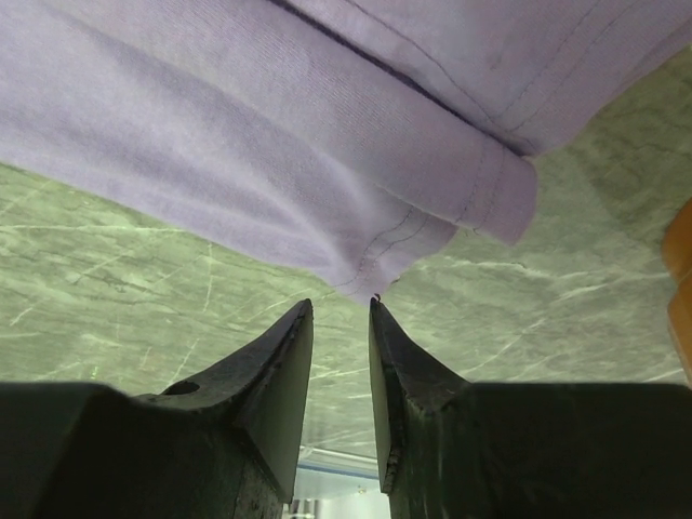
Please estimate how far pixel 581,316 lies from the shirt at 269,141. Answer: Going straight from pixel 581,316 to the shirt at 269,141 covers 186 mm.
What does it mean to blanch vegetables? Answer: Boil them briefly, then cool them in ice water.
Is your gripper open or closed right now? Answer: It's open.
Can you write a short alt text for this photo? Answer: A robot's dark gripper jaws reach toward a piece of light purple fabric on a green marbled surface.
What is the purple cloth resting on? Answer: The purple cloth is lying on a green surface with a pale, marble-like veined pattern.
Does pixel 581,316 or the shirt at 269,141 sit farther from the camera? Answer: Of pixel 581,316 and the shirt at 269,141, the one sitting further away is pixel 581,316.
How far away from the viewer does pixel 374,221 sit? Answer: Pixel 374,221 appears at a camera distance of 155 mm.
